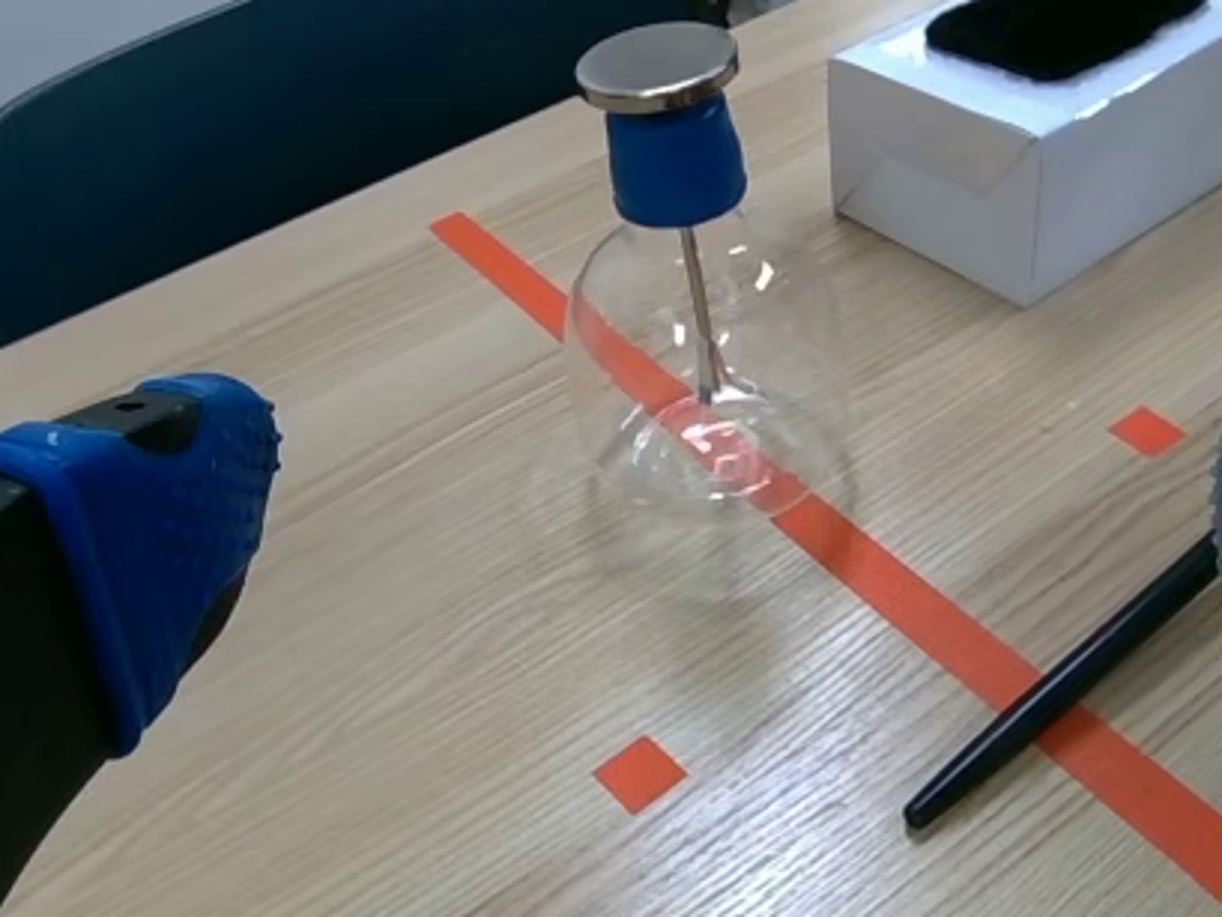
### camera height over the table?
It's 288 millimeters up.

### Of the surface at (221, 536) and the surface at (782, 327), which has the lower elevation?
It's the surface at (782, 327).

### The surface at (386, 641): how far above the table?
It's 0 millimeters up.

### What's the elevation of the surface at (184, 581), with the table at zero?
It's 220 millimeters up.

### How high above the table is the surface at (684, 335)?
Its height is 74 millimeters.

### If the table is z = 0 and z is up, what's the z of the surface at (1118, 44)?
It's 82 millimeters up.

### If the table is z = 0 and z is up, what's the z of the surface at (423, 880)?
It's 0 millimeters up.

